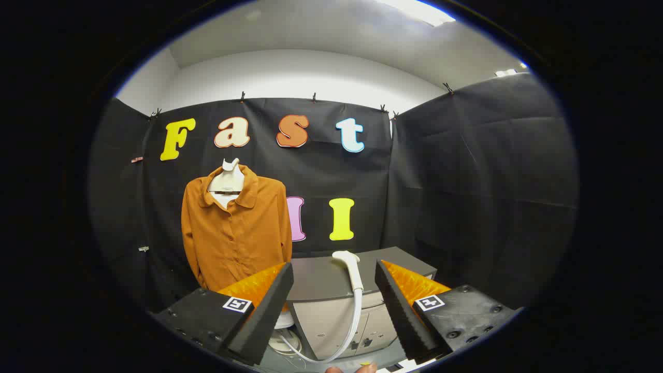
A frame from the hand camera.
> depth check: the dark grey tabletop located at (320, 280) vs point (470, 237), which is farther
point (470, 237)
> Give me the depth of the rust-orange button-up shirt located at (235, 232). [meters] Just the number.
0.51
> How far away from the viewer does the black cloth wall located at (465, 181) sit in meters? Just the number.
0.67
